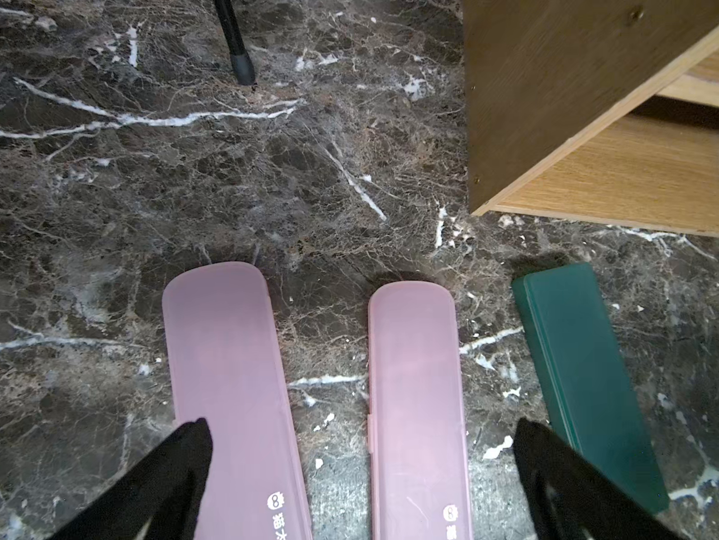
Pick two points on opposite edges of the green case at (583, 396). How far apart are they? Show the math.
Real size ≈ 7.4 cm
Opposite edges: (547, 408), (630, 381)
Size in pixels = √((630 - 547)² + (408 - 381)²) = 87 px
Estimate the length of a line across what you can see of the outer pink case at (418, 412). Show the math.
Real size ≈ 7.5 cm
Opposite edges: (369, 415), (463, 411)
Size in pixels = √((463 - 369)² + (415 - 411)²) = 94 px
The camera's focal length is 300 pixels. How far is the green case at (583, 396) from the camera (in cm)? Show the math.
Distance = focal length · real size / size in pixels = 300 · 7.4 / 87 = 25.5 cm
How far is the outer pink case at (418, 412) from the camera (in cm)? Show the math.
Distance = focal length · real size / size in pixels = 300 · 7.5 / 94 = 23.9 cm
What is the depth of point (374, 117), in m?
0.304
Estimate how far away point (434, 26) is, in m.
0.341
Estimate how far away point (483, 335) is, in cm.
27.5
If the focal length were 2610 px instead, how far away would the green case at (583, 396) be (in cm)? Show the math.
Distance = focal length · real size / size in pixels = 2610 · 7.4 / 87 = 222.0 cm
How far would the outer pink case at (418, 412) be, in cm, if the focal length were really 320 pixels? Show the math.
Distance = focal length · real size / size in pixels = 320 · 7.5 / 94 = 25.5 cm
